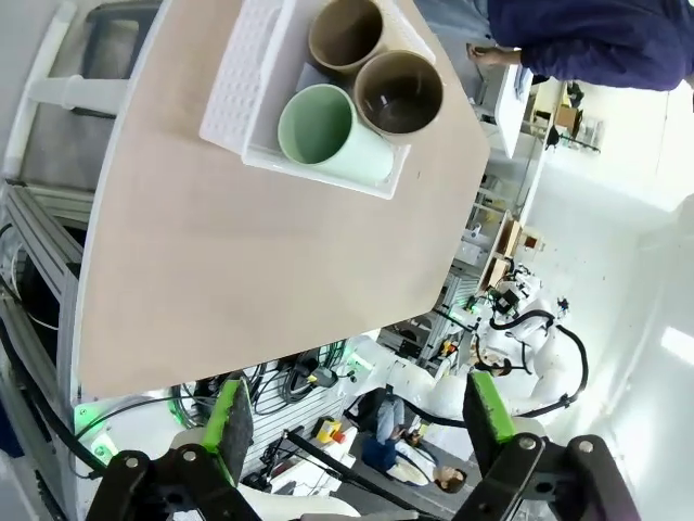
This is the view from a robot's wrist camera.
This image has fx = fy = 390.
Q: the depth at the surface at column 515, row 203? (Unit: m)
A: 4.31
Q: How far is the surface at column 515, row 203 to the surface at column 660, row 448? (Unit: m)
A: 3.13
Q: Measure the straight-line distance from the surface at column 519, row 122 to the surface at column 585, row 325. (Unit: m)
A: 4.09
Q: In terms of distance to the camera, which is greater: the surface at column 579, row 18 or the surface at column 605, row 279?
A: surface at column 605, row 279
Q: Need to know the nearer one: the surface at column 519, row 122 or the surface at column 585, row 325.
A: surface at column 519, row 122
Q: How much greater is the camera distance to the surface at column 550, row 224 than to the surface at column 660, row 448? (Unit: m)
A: 2.48
